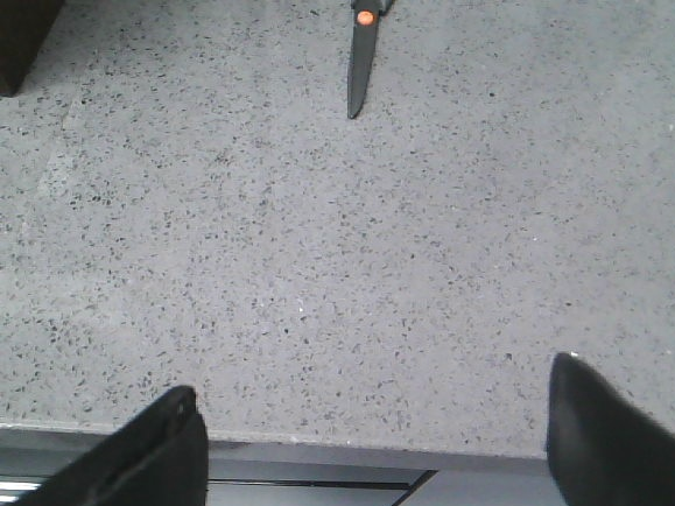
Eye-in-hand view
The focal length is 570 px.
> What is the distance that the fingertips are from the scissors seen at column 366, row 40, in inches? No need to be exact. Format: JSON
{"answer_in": 12}
